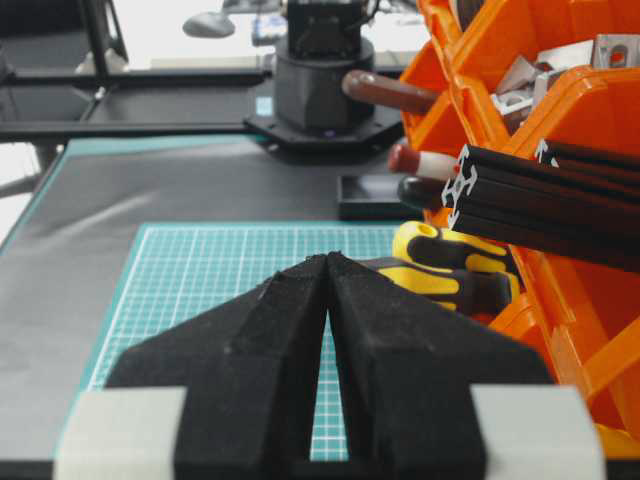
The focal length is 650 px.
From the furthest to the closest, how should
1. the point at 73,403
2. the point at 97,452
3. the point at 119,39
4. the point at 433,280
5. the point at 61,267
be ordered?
1. the point at 119,39
2. the point at 61,267
3. the point at 73,403
4. the point at 433,280
5. the point at 97,452

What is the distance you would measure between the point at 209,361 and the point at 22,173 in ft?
2.398

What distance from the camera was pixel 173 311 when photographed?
0.542 metres

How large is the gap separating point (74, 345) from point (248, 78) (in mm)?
512

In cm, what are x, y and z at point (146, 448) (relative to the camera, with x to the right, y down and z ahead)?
(-1.7, 2.0, 6.4)

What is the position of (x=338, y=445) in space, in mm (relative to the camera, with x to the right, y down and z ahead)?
(15, 131, 436)

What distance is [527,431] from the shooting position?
0.219 ft

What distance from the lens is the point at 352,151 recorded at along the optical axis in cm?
73.9

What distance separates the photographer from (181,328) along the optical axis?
9.7 centimetres

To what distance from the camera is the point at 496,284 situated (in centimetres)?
30.9

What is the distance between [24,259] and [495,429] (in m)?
0.608

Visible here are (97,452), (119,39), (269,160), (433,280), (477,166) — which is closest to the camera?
(97,452)

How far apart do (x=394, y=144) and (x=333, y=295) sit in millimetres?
634

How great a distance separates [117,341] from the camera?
1.694 ft

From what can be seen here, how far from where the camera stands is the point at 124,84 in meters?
0.910

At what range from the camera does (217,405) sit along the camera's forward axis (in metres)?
0.076

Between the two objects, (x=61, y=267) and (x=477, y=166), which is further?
(x=61, y=267)

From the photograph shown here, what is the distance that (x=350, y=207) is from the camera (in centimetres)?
62.9

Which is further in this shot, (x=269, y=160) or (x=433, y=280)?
(x=269, y=160)

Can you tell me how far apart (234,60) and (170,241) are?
43.9 centimetres

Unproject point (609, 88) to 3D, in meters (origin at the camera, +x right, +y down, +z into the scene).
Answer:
(0.094, -0.052, 0.207)

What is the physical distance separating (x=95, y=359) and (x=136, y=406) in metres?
0.464

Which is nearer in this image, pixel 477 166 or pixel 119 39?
pixel 477 166
